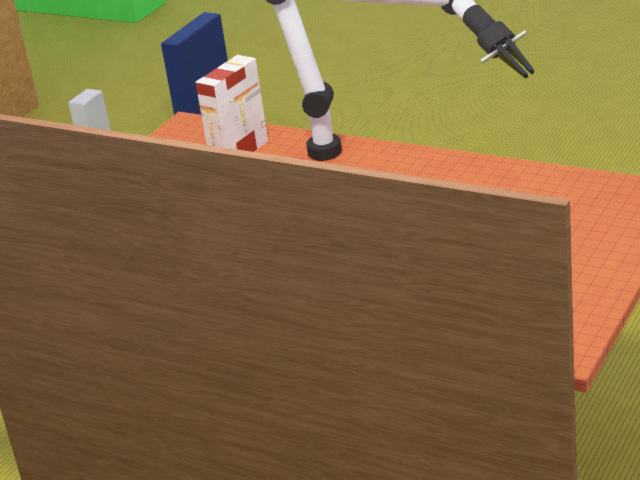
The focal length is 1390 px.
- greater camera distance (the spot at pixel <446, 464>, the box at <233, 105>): The box at <233, 105>.
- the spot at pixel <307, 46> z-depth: 10.3 ft.
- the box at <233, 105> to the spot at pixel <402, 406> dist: 3.2 ft.
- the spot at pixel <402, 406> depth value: 8.3 ft.
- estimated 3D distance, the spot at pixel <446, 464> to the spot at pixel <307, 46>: 3.5 ft.
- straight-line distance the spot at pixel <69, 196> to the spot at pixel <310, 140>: 2.5 ft.
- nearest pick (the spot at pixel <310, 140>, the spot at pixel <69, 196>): The spot at pixel <69, 196>.
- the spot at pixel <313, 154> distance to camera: 10.6 ft.
